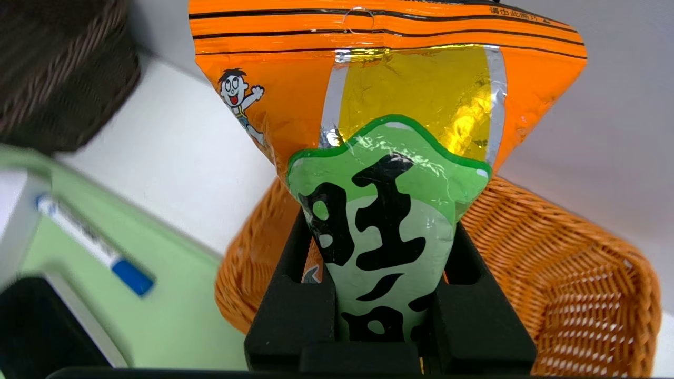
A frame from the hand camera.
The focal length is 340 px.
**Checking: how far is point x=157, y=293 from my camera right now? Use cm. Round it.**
31 centimetres

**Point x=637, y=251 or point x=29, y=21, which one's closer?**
point x=637, y=251

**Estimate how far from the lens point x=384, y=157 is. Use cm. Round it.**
6 centimetres

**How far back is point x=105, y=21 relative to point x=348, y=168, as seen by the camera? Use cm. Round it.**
23 centimetres

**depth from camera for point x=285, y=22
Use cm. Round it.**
7 centimetres

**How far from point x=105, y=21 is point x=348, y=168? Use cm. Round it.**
34 centimetres

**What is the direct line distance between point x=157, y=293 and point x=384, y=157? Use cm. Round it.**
32 centimetres

